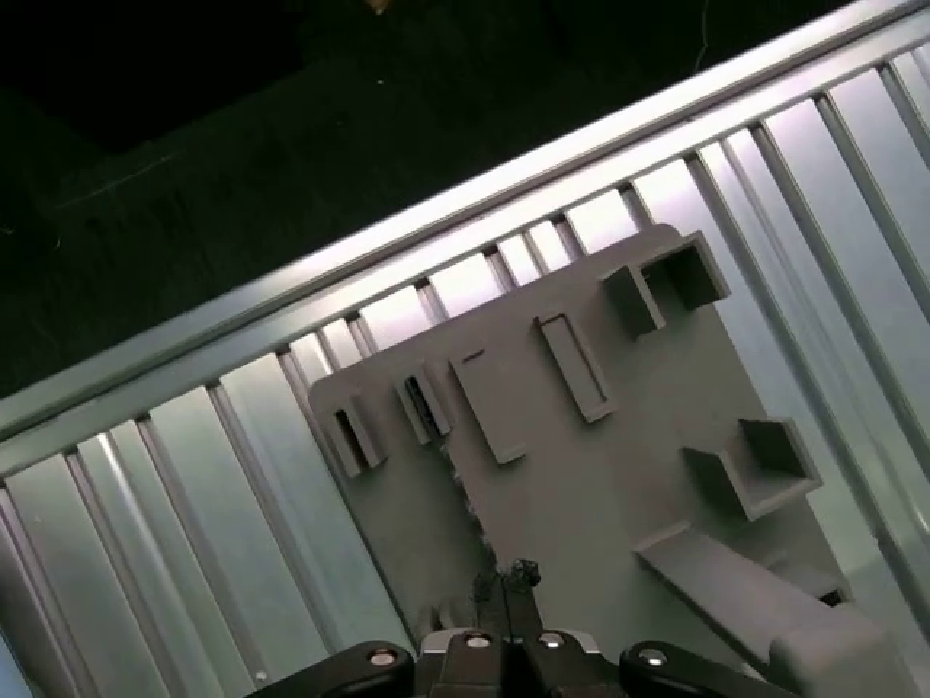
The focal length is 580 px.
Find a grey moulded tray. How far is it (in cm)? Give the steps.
Location: (579, 418)
Opposite edges: (386, 577), (759, 400)
Size in the image = √((759 − 386)² + (577 − 400)²) = 413 px
Physical size ≈ 20.9 cm
Distance = focal length × physical size ÷ size in the image = 580 × 20.9 ÷ 413 = 29.4 cm
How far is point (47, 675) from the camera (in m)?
0.28
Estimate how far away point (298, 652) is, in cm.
28.6
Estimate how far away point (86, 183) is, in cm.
112.1
